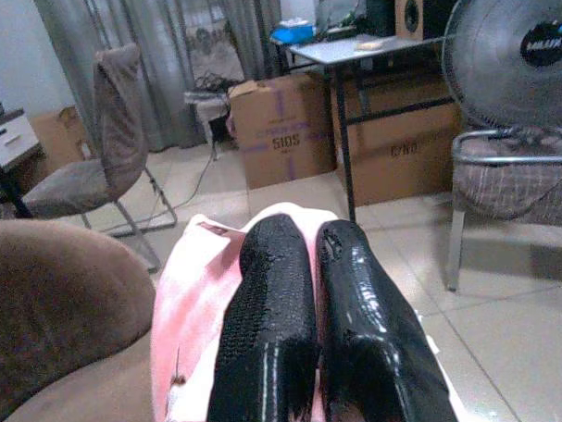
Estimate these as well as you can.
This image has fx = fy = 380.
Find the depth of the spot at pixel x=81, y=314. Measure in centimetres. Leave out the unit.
69.6
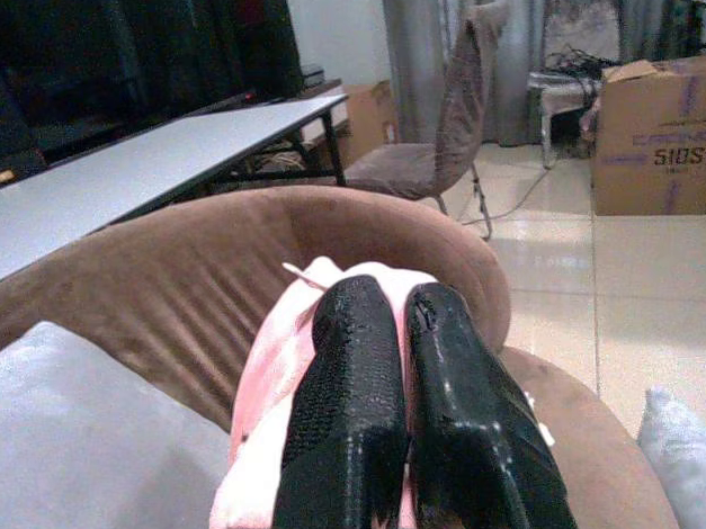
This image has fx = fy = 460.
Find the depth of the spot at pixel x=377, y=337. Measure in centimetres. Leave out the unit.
7.2
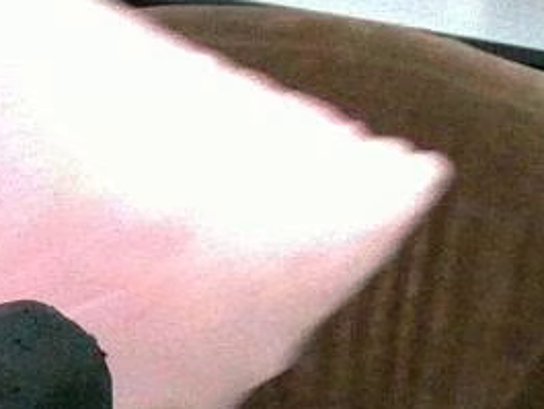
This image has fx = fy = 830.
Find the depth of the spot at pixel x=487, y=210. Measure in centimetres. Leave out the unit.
65.1
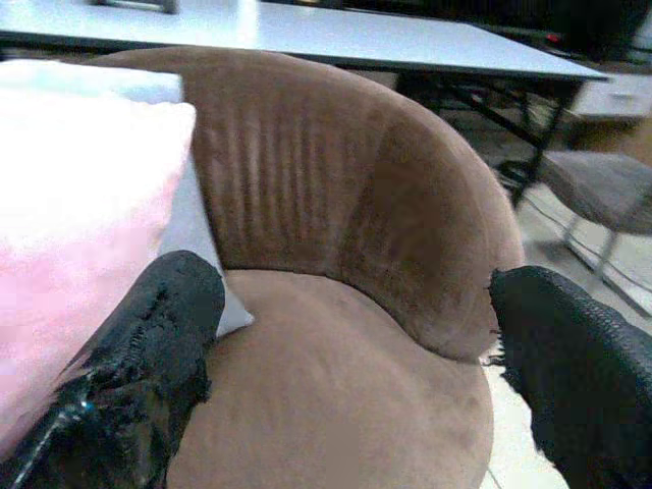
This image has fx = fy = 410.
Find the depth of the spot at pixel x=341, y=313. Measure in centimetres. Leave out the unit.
72.7
